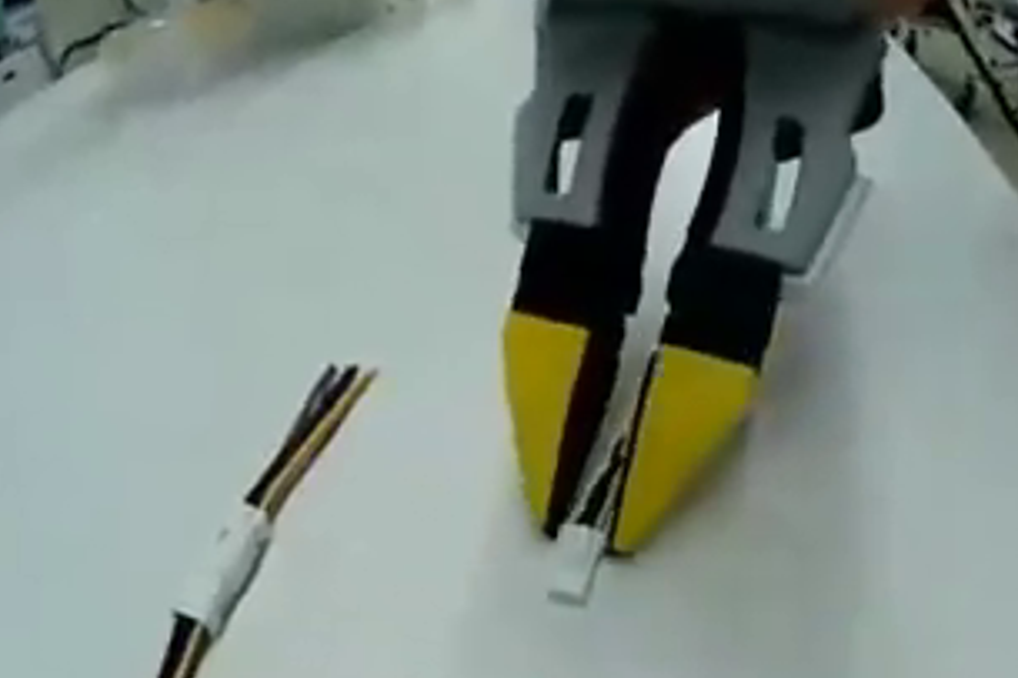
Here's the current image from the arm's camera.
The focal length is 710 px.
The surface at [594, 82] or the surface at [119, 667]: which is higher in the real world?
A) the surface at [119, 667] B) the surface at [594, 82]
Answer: B
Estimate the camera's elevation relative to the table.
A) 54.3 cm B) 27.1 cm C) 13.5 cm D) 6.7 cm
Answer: C
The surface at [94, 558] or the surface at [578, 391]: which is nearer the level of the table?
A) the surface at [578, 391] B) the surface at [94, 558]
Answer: B
